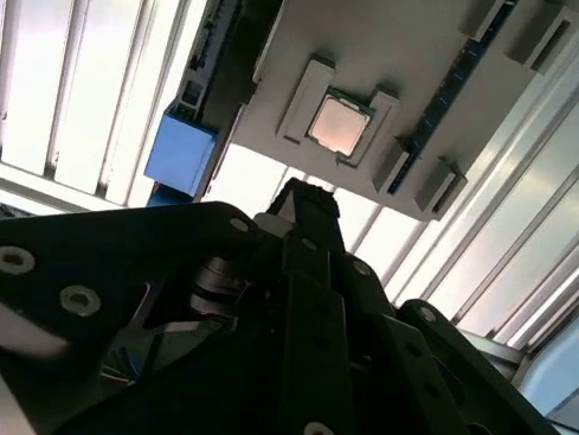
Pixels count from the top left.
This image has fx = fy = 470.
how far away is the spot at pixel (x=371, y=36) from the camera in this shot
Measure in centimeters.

29.5 centimetres

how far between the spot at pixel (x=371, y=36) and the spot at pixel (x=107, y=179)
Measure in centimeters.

21.6 centimetres

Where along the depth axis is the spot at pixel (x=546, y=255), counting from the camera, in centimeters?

38.6 centimetres

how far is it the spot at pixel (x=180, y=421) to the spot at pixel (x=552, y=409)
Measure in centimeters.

46.5 centimetres

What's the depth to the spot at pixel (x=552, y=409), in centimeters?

42.4 centimetres

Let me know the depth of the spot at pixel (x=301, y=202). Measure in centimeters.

15.2 centimetres

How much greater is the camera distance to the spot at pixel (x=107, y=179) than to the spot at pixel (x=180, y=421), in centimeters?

29.2 centimetres

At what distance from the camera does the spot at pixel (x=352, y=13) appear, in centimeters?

28.9 centimetres

